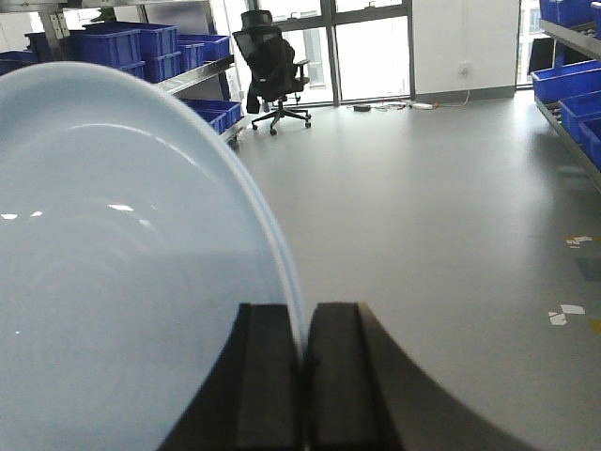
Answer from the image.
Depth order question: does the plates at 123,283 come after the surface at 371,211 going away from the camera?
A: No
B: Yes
A
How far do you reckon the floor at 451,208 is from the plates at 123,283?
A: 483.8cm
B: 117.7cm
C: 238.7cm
C
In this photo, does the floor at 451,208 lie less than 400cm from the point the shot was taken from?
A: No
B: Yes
B
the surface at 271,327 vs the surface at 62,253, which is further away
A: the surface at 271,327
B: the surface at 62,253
B
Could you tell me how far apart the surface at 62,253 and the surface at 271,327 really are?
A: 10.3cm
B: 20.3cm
A
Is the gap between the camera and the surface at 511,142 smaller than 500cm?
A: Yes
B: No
A
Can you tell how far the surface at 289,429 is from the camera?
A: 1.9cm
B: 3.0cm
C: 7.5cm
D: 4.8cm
C
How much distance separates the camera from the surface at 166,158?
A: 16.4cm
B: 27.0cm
A
